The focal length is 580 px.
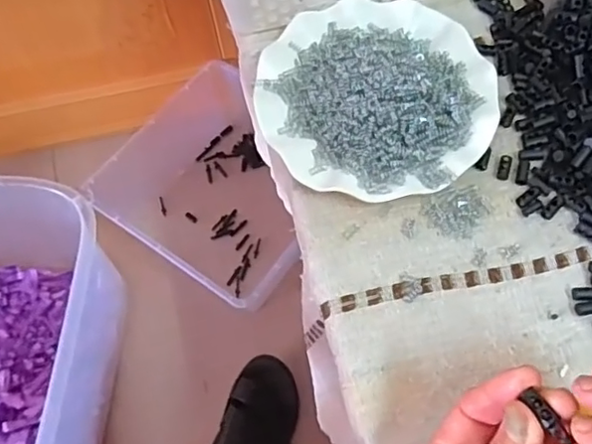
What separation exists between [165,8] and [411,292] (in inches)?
23.47

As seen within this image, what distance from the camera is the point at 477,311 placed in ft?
1.27

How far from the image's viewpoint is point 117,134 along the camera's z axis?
1071 millimetres

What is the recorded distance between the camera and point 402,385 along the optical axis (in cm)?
37.1

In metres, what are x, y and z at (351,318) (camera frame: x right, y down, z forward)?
(0.039, 0.064, 0.390)

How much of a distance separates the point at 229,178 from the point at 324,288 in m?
0.61

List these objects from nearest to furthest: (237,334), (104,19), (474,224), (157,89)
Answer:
(474,224) < (104,19) < (237,334) < (157,89)

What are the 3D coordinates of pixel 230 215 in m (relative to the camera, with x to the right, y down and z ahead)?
(-0.101, -0.013, 0.968)

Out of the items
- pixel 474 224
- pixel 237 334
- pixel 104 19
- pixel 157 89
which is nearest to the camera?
pixel 474 224

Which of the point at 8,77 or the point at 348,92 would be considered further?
the point at 8,77

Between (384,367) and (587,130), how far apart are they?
0.24 metres

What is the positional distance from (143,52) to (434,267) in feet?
2.13

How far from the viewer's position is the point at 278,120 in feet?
1.44

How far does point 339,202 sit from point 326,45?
13.5 cm

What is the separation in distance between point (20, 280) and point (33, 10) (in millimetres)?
389

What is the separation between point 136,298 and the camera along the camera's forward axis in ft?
2.96

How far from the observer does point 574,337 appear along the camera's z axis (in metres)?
0.38

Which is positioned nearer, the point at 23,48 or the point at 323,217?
the point at 323,217

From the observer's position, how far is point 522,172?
0.42 metres

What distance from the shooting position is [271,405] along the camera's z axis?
31.84 inches

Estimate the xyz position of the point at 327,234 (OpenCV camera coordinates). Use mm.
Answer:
(25, 9, 419)

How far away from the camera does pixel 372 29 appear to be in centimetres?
47.4
